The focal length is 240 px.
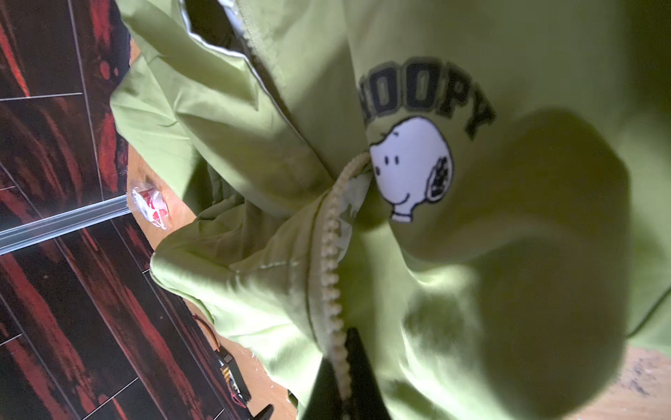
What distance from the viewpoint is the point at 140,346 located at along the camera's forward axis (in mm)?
645

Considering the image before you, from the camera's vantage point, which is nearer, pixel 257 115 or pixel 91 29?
pixel 257 115

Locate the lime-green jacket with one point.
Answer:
(509, 254)

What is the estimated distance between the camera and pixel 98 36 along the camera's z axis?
0.975 ft

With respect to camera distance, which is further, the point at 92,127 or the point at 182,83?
the point at 92,127

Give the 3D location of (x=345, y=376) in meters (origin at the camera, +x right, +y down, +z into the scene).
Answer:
(0.001, 0.046, 0.069)

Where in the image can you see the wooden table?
(642,378)

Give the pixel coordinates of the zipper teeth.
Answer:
(332,254)

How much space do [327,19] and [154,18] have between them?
153mm

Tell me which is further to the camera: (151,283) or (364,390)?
(151,283)

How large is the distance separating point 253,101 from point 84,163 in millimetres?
569

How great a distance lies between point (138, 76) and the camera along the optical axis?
0.199 meters

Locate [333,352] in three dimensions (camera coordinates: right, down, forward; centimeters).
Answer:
(-0.3, 4.2, 7.3)

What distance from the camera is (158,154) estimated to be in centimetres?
23.4

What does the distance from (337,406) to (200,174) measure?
25.2 centimetres

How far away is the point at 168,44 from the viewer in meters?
0.171

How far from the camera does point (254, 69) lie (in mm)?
146

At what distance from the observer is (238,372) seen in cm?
58.1

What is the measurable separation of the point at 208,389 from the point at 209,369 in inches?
1.96

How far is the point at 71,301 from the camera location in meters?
0.592
